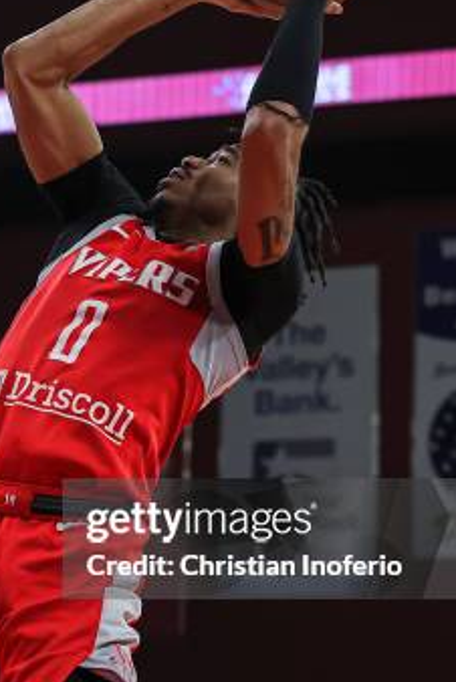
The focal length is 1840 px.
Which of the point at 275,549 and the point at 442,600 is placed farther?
the point at 442,600

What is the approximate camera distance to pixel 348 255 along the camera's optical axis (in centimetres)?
1367

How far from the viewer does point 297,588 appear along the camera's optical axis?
203 inches

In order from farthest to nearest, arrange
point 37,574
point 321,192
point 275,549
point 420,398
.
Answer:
point 420,398 > point 275,549 > point 321,192 > point 37,574

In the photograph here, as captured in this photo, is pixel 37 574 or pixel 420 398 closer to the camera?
pixel 37 574

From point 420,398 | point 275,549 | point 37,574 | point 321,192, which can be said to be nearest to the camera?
point 37,574

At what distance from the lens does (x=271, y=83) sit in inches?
132

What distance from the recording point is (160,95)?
13694 millimetres

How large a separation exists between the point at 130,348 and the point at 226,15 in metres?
10.7

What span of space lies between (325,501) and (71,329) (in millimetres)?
5290

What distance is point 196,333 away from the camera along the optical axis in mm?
3485

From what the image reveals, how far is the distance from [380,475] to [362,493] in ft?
7.36

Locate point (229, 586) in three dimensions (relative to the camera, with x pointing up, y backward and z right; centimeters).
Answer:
(-111, -833, 0)

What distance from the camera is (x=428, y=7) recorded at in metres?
13.4

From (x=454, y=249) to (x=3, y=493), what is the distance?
10.3 meters

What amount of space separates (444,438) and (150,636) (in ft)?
8.65

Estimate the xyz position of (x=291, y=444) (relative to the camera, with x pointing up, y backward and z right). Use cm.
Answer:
(-73, -1298, 45)

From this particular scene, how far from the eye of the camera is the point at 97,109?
13.6m

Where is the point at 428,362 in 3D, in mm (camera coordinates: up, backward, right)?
(-150, -13065, 1418)

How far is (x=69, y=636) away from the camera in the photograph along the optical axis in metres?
3.14

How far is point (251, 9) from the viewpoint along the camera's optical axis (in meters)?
3.79

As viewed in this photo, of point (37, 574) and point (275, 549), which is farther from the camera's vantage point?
point (275, 549)

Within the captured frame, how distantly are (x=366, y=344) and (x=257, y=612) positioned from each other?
6.89ft
